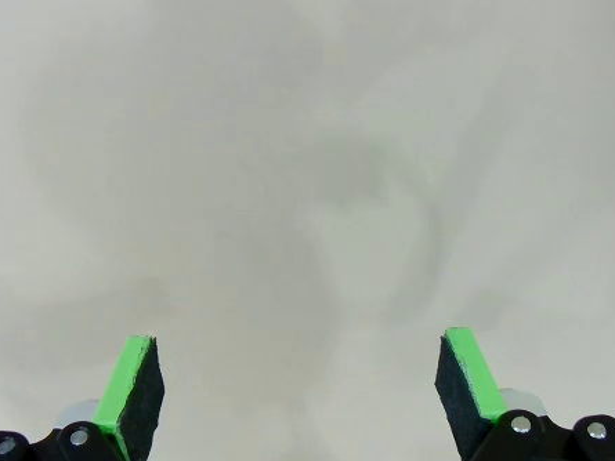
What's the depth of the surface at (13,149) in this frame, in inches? 9.4 in
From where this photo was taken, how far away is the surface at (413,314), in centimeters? 26.4 cm
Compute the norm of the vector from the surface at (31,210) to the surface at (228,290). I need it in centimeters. 11.8 cm
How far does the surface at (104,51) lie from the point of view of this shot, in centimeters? 23.7 cm
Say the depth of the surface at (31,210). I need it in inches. 9.6 in
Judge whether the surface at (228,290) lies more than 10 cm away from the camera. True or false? true
